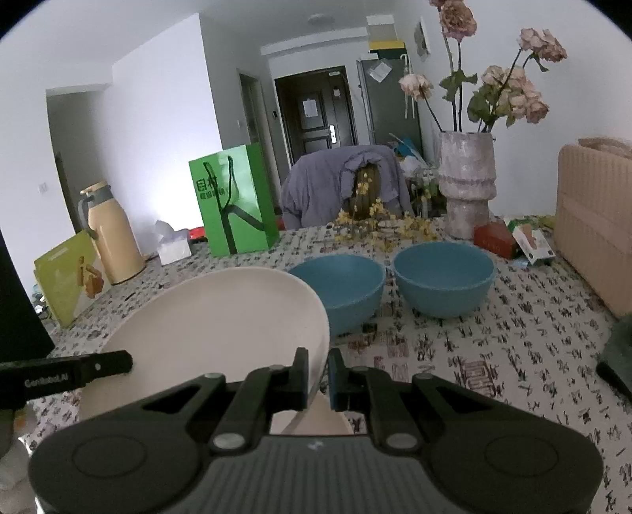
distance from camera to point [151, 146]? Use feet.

9 ft.

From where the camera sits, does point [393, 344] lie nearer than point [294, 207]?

Yes.

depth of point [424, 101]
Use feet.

7 ft.

